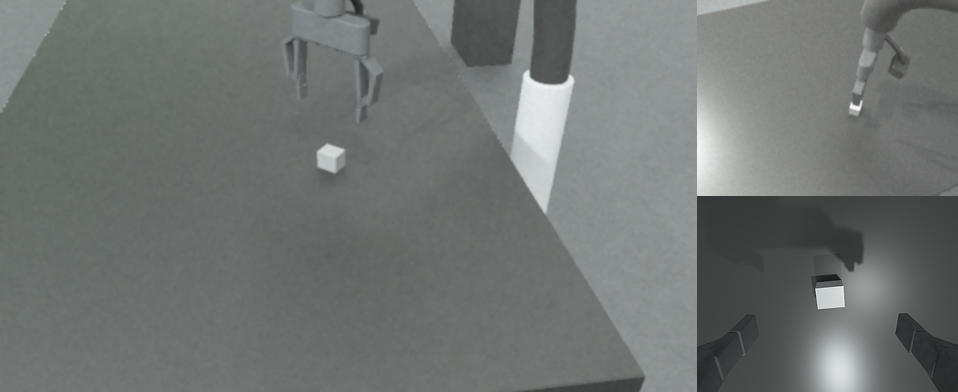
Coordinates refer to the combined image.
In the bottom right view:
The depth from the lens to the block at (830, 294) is 7.0 inches.
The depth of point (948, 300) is 8.2 inches.
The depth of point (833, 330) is 8.9 inches.
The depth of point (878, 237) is 7.1 inches.
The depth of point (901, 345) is 9.2 inches.
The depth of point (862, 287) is 8.0 inches.
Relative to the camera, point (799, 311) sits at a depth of 8.5 inches.
